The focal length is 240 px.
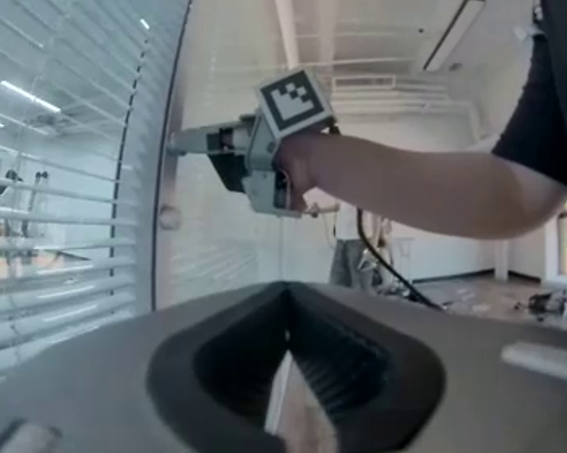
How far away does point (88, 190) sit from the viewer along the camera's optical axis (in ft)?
0.623

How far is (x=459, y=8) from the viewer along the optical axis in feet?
4.566

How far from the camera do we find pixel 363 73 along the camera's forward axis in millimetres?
3288

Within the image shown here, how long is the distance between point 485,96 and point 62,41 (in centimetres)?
484.0

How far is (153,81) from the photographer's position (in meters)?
0.249

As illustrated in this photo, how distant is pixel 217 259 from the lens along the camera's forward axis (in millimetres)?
495

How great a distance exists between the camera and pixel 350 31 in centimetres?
252.9

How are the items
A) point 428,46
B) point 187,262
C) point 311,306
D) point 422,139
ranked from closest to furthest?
point 311,306 < point 187,262 < point 428,46 < point 422,139

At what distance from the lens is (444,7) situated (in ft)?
6.184

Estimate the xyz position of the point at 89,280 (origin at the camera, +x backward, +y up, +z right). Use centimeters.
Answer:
(-19.9, -6.1, -18.0)

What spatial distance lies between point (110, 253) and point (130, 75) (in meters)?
0.199

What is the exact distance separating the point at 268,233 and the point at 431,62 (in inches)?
115.51

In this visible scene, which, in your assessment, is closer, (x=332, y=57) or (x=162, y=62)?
(x=162, y=62)

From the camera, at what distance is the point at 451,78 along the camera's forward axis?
3.081 meters

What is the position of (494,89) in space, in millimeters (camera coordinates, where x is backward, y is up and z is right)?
(-2710, 1888, 3348)

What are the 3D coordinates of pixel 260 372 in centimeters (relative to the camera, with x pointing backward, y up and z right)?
(-9.7, -6.0, -0.9)

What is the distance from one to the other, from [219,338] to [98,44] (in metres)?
0.273

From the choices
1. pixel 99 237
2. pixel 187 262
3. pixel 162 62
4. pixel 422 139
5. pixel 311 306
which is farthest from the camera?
pixel 422 139

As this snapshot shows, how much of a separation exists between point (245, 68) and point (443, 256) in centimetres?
380.5

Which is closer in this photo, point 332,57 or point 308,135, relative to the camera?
point 308,135

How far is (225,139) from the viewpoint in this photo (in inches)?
10.01

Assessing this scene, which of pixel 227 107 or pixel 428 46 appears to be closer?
pixel 227 107

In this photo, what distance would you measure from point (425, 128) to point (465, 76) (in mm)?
1109
